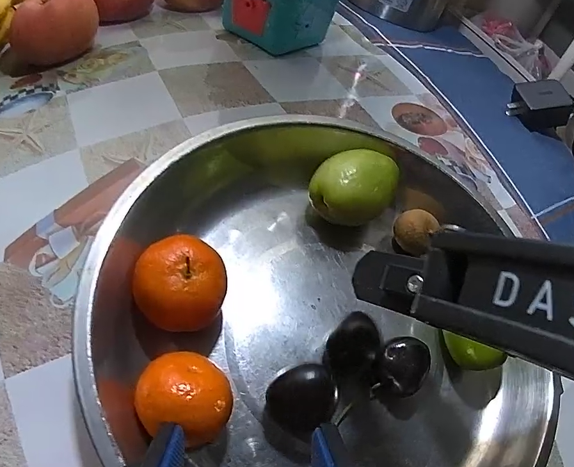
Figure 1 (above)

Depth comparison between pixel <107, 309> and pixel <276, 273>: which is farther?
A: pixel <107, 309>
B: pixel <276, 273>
B
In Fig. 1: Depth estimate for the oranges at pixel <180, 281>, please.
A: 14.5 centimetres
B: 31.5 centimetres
A
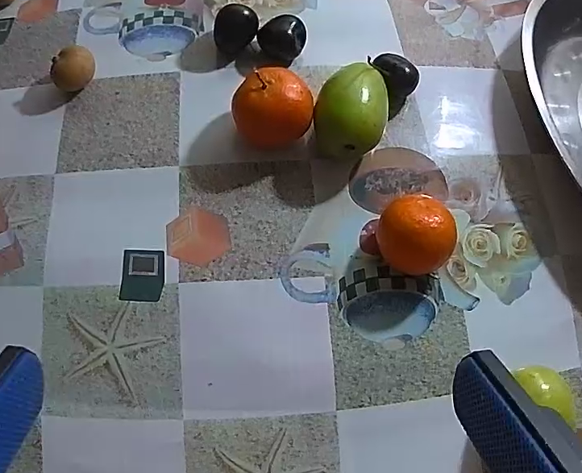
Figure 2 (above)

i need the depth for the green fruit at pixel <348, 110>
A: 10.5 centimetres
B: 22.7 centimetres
B
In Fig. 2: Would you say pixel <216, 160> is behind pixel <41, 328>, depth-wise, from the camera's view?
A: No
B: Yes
B
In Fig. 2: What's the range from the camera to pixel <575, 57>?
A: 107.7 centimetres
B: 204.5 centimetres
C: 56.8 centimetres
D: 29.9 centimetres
D
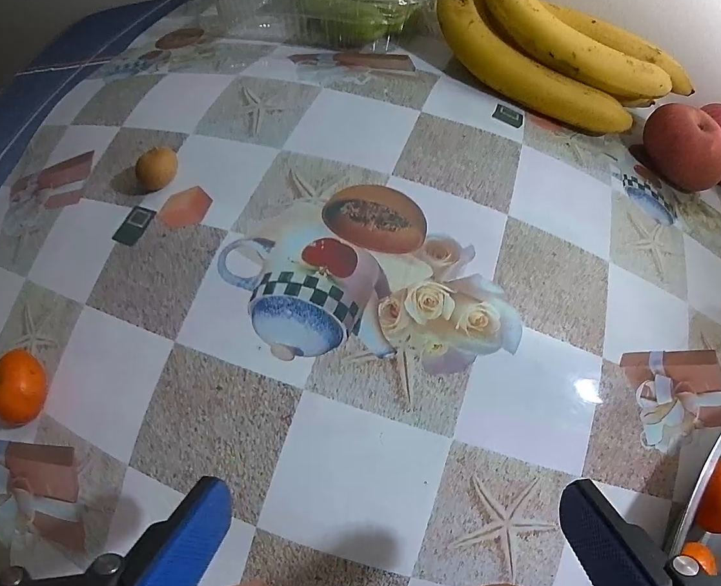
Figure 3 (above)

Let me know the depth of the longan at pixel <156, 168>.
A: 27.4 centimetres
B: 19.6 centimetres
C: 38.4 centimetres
B
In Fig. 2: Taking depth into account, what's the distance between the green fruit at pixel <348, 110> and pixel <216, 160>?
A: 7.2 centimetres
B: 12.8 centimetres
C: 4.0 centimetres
A
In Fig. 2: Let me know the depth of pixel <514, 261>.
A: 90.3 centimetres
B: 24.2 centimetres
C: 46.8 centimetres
B
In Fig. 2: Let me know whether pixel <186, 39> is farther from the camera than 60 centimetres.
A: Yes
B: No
B
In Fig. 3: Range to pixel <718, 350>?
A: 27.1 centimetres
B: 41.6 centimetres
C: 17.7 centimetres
C
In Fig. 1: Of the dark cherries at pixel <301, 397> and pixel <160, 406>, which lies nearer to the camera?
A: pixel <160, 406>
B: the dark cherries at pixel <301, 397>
A
